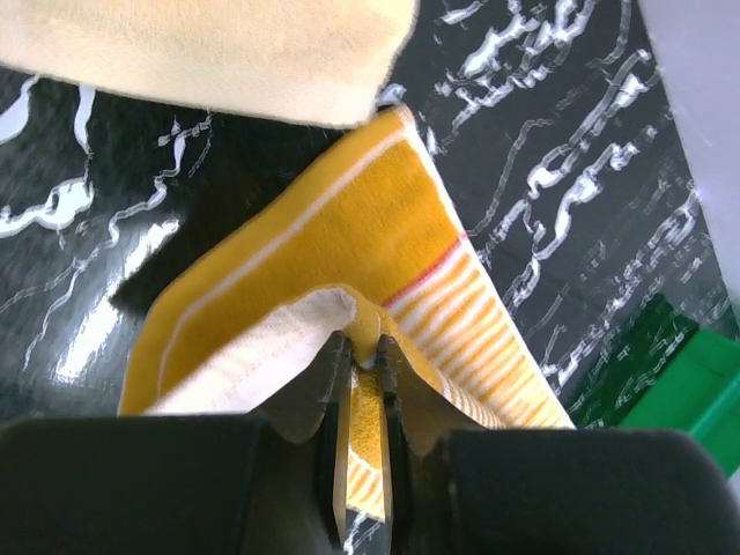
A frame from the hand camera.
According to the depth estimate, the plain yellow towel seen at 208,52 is 14.6 cm from the camera.
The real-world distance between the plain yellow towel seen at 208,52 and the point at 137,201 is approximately 6.1 cm.
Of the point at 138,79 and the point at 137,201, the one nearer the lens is the point at 138,79.
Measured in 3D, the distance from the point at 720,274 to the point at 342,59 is 49.0 cm.
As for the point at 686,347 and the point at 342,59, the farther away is the point at 686,347.
